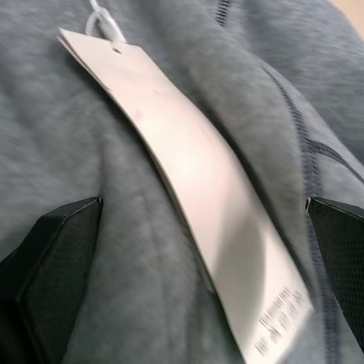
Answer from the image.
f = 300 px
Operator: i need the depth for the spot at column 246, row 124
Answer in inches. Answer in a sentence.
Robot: Seen from the camera, the spot at column 246, row 124 lies at a depth of 4.7in.
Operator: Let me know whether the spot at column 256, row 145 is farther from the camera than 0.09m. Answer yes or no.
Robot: Yes
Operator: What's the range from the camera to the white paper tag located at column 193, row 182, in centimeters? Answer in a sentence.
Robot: The distance from the camera to the white paper tag located at column 193, row 182 is 10.2cm.
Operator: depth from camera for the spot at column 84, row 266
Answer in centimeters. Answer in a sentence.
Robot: The distance from the camera to the spot at column 84, row 266 is 8.2cm.
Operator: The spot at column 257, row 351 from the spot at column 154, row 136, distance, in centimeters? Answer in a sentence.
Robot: The distance from the spot at column 257, row 351 to the spot at column 154, row 136 is 7.7cm.
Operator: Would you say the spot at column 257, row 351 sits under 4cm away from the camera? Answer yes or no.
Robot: No
